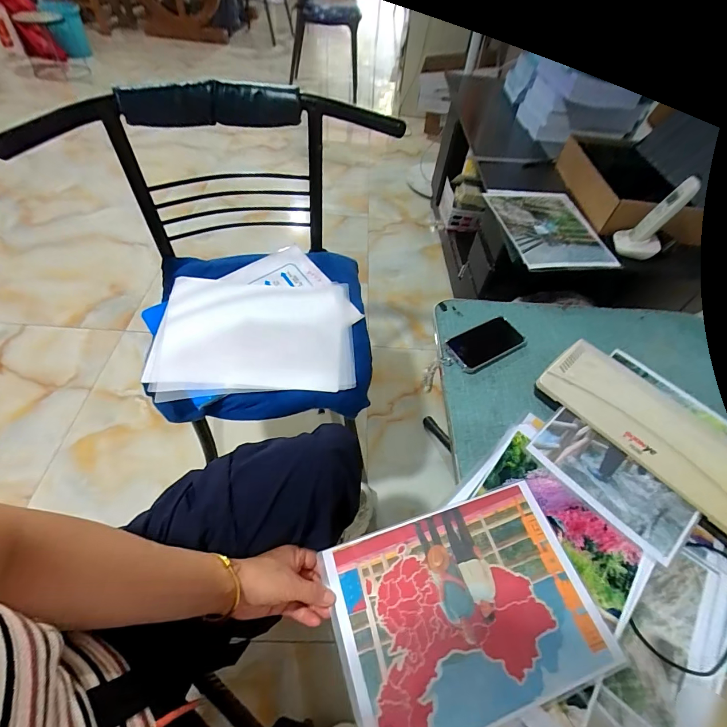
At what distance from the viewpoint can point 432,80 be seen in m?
2.02

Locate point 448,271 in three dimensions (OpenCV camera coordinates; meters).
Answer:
(0.331, -0.358, 1.411)

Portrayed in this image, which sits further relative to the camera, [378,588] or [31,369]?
[31,369]

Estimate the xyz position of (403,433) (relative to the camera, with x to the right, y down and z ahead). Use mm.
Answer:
(115, 202, 1051)

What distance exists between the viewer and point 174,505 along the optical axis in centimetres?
41.7

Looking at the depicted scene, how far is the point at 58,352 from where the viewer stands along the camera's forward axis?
1180mm

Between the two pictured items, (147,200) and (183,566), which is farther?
(147,200)

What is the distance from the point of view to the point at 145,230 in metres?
1.64

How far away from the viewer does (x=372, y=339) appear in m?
1.28

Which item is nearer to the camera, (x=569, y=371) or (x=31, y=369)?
(x=569, y=371)

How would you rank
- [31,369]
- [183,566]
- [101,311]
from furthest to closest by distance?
[101,311]
[31,369]
[183,566]

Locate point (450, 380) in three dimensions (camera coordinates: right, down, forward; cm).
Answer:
(15.2, 3.0, 62.9)

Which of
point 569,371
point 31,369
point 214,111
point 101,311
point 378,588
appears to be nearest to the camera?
point 378,588

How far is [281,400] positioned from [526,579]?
1.351 ft

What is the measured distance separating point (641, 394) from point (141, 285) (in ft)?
4.95

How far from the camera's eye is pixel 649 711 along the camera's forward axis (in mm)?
388

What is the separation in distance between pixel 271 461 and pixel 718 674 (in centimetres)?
56.4

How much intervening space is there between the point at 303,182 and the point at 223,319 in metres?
0.31

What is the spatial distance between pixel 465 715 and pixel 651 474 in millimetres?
399

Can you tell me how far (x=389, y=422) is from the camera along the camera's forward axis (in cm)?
107.9

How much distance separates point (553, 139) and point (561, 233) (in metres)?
0.60

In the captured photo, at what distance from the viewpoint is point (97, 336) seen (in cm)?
121.3

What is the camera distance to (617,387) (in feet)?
1.91
